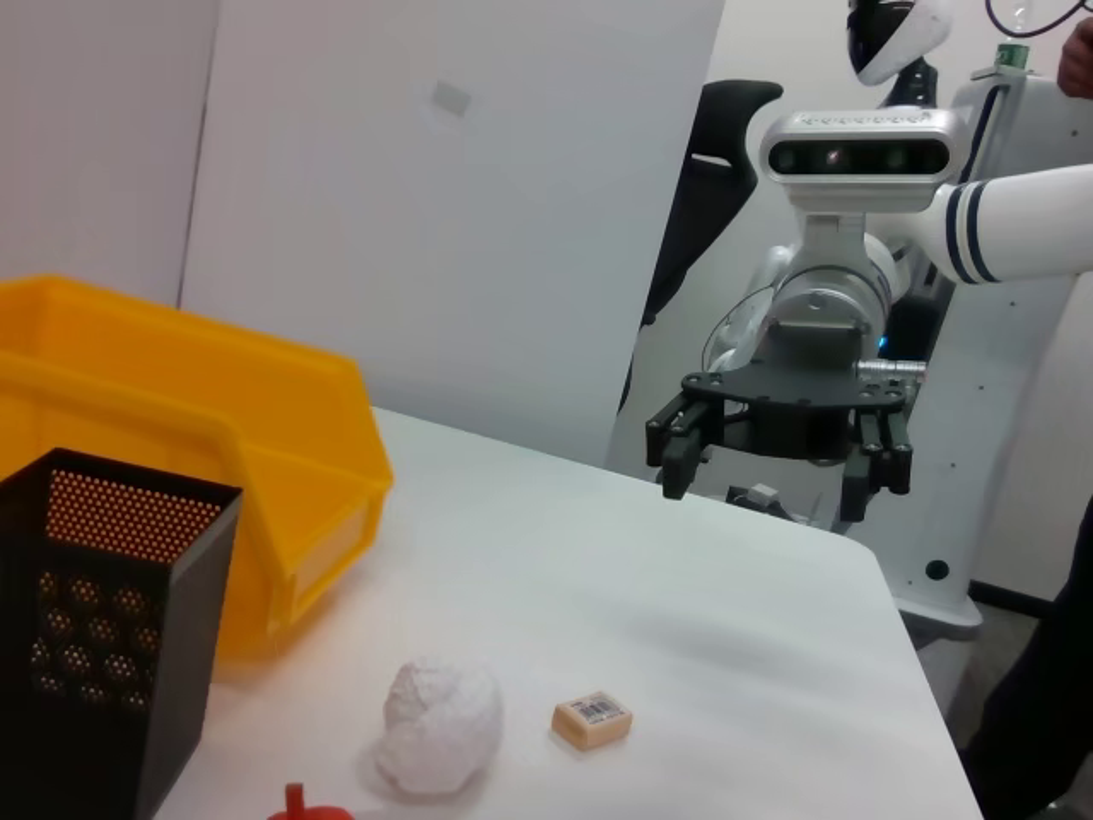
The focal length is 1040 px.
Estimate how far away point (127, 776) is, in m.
0.342
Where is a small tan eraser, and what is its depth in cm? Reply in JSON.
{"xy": [591, 720], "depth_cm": 46.9}
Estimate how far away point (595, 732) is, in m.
0.466
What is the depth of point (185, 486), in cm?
38.9
